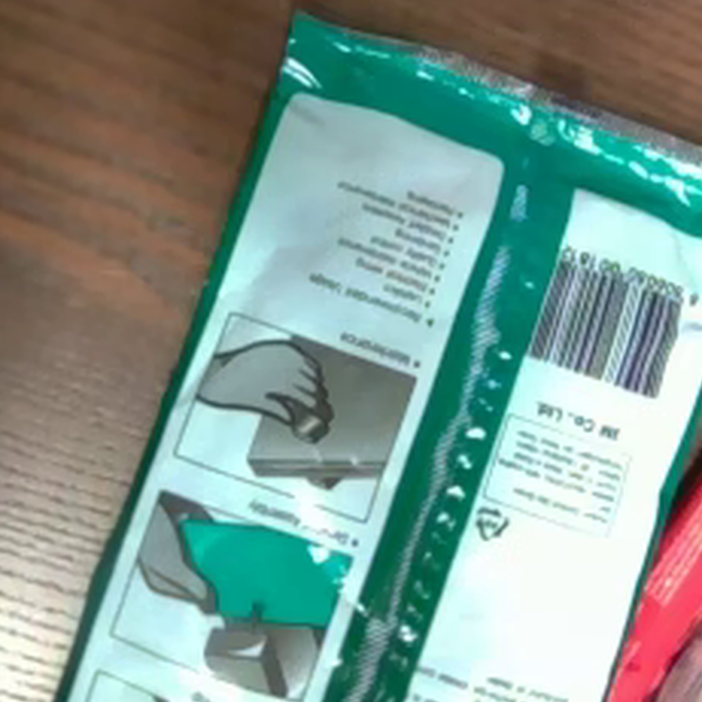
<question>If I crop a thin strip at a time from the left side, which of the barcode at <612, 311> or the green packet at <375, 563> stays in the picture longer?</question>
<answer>the barcode</answer>
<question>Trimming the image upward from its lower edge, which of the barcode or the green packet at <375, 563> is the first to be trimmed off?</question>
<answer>the green packet</answer>
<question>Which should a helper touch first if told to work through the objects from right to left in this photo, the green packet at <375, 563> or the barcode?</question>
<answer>the barcode</answer>
